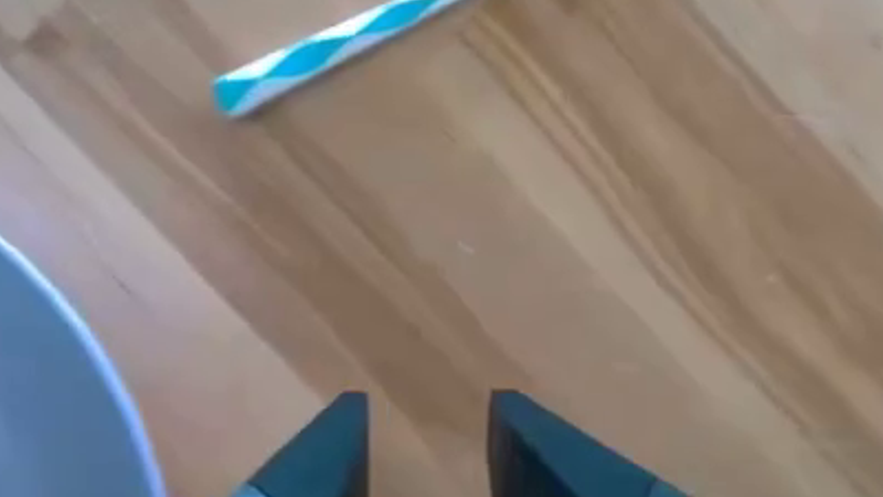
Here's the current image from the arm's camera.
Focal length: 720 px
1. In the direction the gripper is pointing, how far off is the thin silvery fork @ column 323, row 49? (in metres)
0.135 metres
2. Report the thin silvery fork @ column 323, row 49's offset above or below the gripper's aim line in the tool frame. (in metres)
0.050 metres up
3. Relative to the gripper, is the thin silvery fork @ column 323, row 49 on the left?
yep
